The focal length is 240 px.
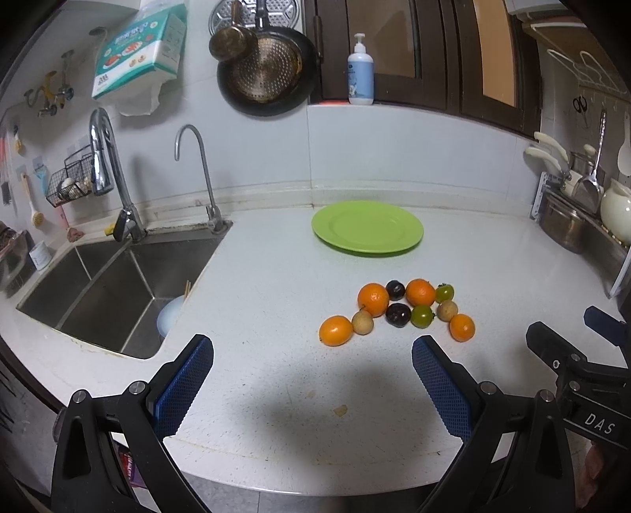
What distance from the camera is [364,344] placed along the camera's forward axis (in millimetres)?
257

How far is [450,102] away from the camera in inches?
17.74

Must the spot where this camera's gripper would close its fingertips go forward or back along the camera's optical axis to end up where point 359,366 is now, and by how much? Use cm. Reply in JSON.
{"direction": "forward", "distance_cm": 10.4}

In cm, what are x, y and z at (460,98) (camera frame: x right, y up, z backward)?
(39.8, 45.4, -43.9)

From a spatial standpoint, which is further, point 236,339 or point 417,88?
point 417,88

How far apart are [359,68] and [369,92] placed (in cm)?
6.3

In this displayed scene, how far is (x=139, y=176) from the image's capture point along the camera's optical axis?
0.536 metres

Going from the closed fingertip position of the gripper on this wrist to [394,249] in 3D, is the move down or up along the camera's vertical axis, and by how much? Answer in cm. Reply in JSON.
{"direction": "up", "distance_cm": 6.4}

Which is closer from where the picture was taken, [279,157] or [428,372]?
[428,372]

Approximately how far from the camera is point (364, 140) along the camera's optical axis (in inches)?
19.22

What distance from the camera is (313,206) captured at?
577 mm

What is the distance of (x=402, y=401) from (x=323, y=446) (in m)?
0.085

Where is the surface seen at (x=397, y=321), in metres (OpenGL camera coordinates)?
(0.098, -0.062, -0.262)

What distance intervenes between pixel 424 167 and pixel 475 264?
0.286 meters

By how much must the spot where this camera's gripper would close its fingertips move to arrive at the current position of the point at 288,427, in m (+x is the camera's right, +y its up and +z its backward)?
(-0.022, -0.110, -0.054)

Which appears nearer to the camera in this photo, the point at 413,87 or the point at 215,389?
the point at 215,389

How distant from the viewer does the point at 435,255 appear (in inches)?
15.30

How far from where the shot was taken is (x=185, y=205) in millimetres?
583

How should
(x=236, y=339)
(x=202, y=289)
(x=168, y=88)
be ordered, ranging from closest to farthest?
1. (x=236, y=339)
2. (x=202, y=289)
3. (x=168, y=88)

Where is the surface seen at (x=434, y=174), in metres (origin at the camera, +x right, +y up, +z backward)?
(0.306, 0.234, -0.521)

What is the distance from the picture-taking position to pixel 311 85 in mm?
404

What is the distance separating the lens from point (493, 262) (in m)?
0.362

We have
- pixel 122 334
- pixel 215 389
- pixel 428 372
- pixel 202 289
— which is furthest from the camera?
pixel 122 334

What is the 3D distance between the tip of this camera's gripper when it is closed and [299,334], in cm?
15.1

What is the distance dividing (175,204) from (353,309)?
0.567 metres

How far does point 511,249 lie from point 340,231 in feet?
1.260

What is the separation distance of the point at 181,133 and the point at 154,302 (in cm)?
51.1
